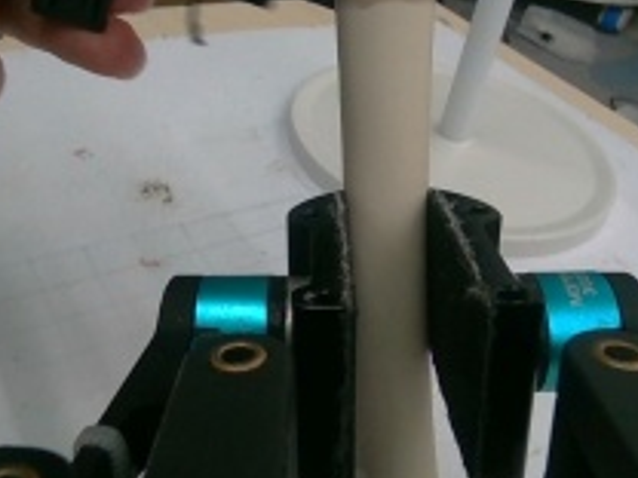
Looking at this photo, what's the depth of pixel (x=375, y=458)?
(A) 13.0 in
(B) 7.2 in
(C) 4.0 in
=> (C)
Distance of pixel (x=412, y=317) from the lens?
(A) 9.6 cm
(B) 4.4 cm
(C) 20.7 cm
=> (A)
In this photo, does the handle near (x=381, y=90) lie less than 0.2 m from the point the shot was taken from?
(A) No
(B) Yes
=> (B)
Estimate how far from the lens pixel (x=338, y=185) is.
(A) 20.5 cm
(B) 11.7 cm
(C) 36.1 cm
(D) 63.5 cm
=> (C)
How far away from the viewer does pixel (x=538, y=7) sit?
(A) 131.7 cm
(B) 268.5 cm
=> (B)
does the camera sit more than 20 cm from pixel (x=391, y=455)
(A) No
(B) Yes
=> (A)
